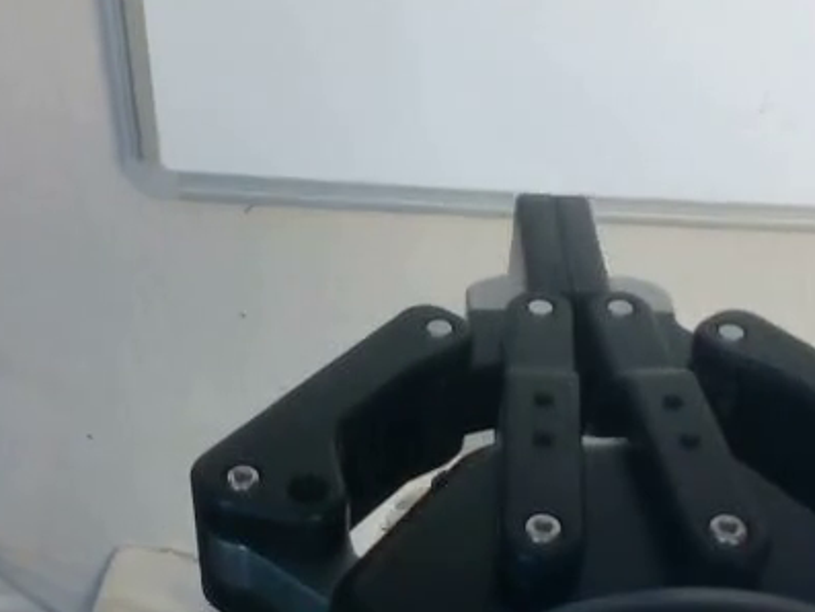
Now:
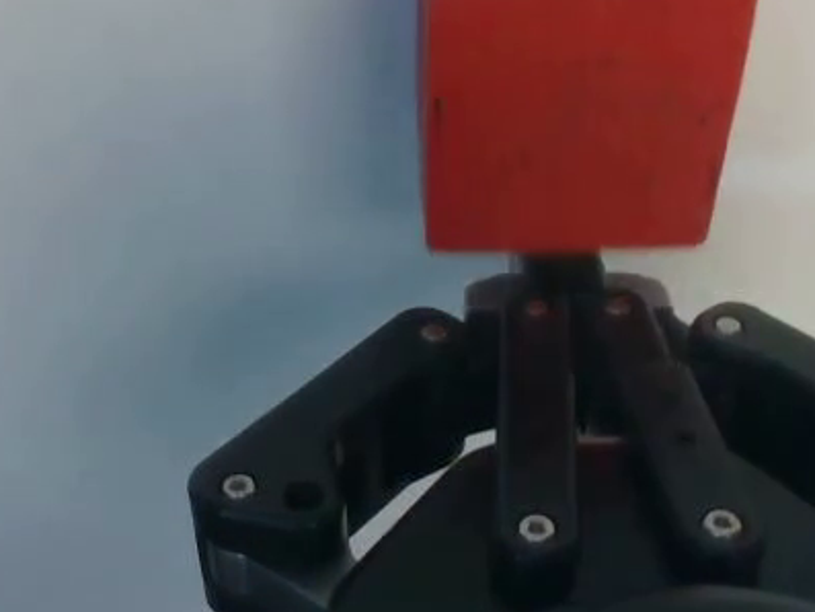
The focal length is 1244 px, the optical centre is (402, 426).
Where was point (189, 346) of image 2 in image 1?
out of view
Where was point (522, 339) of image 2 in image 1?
moved
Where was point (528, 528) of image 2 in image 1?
moved
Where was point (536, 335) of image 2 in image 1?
moved
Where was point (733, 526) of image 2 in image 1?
moved
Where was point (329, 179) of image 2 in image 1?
out of view
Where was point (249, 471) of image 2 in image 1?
moved
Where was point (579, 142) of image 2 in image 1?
out of view
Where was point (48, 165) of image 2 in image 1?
out of view
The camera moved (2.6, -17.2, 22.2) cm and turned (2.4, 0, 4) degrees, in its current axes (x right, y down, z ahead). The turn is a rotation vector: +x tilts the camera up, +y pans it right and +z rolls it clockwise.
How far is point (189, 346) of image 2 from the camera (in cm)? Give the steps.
Same point in image 1: out of view, so can't triangulate
Depth by eye ≈ 30.5 cm
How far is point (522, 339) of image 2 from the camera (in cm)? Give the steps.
Same point in image 1: it moved, so can't triangulate
Depth by eye ≈ 17.8 cm
